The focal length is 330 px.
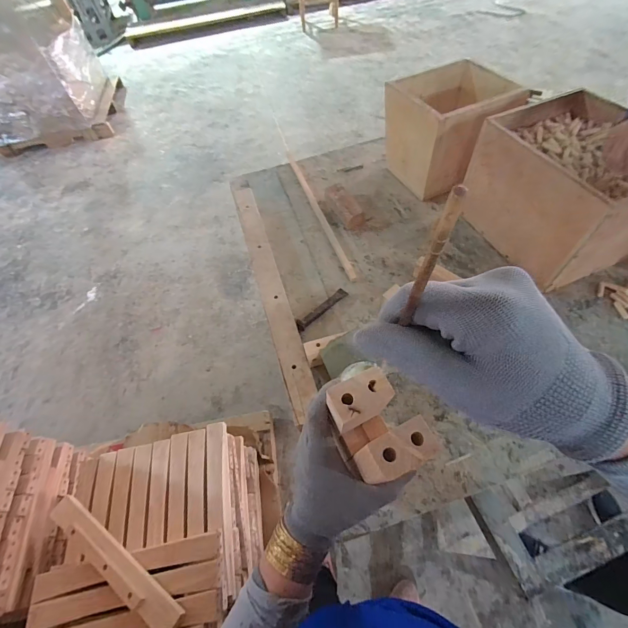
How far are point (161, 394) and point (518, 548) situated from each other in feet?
4.833

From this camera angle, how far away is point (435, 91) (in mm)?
919

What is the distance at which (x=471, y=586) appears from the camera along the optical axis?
1.090 meters

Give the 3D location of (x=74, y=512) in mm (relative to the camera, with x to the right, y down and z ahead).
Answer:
(-527, 437, 726)

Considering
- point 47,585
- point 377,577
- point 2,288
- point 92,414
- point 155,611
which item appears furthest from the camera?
point 2,288

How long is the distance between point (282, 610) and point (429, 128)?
897 mm

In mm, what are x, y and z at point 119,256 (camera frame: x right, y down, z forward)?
(-1258, -375, 2129)

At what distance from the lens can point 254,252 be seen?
81.9cm

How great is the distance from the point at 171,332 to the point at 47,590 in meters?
1.148

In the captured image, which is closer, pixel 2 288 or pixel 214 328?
pixel 214 328

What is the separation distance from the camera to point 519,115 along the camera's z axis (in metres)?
0.748

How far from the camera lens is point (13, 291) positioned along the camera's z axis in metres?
2.042

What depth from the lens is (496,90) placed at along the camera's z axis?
873 mm

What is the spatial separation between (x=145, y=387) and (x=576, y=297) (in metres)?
1.681

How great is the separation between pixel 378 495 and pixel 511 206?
691mm

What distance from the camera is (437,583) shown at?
1.090 meters

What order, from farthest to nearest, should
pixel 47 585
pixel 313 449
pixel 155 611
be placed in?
pixel 47 585, pixel 155 611, pixel 313 449

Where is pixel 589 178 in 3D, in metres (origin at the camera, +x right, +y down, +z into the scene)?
(0.562, -0.276, 0.671)

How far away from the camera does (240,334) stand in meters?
1.643

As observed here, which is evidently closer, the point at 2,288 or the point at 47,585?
the point at 47,585

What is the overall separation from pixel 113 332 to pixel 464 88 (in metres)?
1.882

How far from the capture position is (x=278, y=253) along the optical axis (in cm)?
82.7
